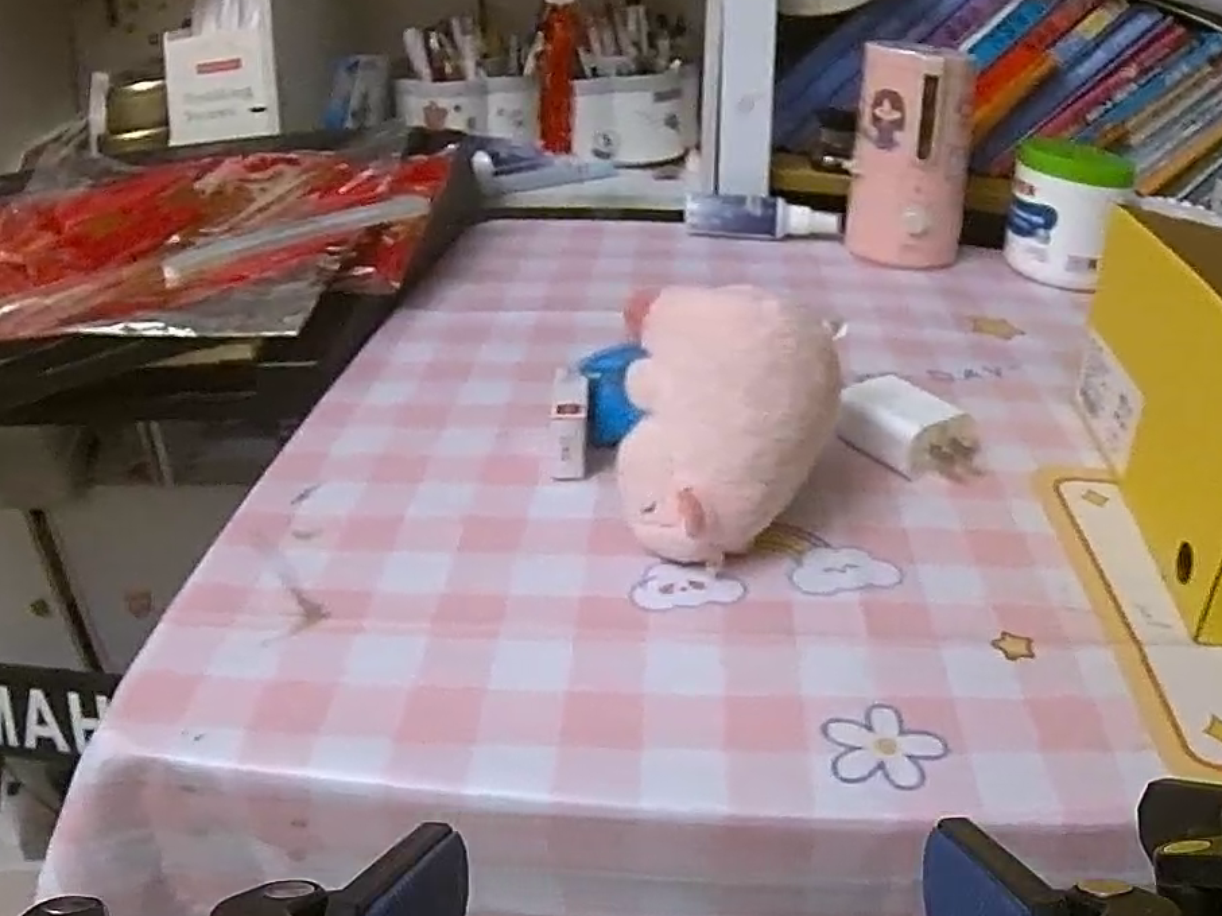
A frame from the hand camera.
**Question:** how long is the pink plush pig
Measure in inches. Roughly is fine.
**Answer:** 4 inches or so.

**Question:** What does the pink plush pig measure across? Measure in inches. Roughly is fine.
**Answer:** I'd estimate 3 inches.

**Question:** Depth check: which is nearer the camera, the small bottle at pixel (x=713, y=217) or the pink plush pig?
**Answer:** The pink plush pig is closer.

